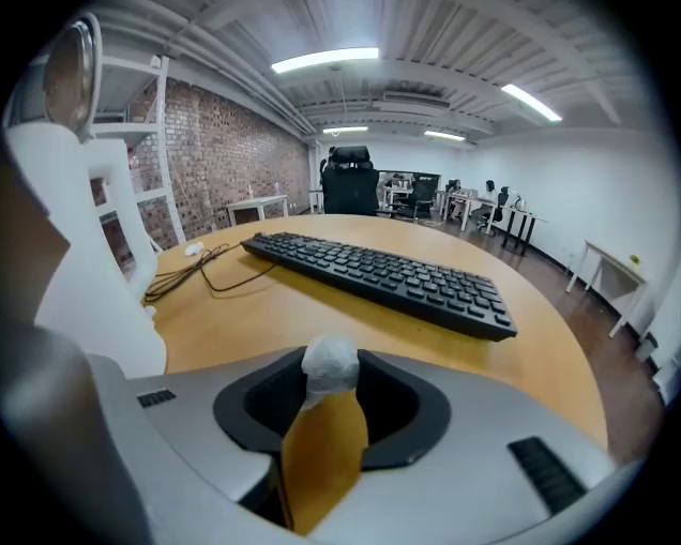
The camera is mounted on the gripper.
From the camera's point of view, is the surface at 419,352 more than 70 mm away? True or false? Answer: True
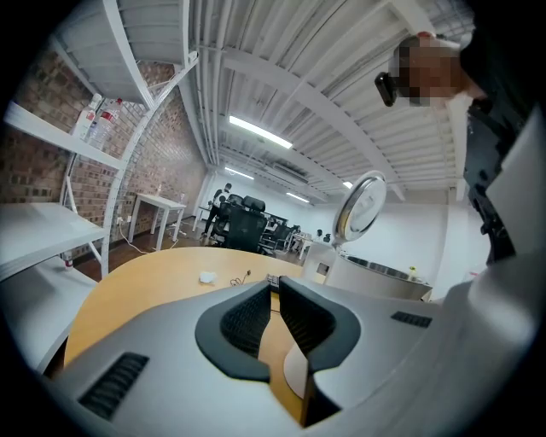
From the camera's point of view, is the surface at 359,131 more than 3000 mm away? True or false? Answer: False
